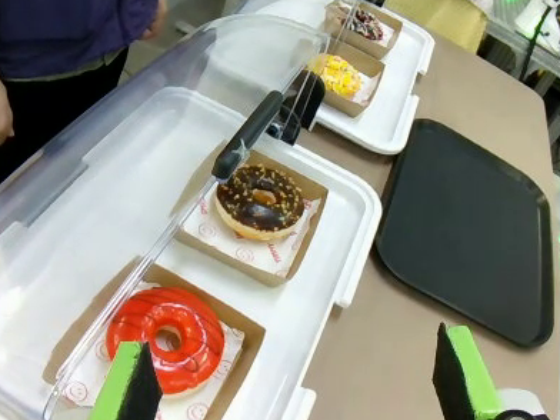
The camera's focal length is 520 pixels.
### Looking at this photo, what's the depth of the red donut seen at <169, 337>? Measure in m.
Its depth is about 0.393 meters.

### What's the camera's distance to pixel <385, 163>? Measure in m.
The camera is 0.687 meters from pixel <385, 163>.

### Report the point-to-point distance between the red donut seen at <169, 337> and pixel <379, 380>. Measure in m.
Around 0.207 meters, point to point.

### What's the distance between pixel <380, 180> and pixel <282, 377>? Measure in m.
I'd say 0.319 meters.

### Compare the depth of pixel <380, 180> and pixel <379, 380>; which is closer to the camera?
It looks like pixel <379, 380> is nearer.

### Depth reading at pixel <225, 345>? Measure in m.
Looks like 0.415 meters.

